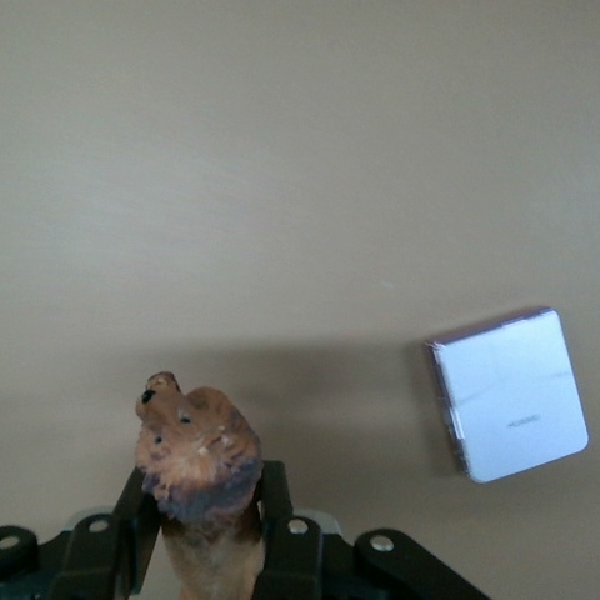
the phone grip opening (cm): 7.5
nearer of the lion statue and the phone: lion statue
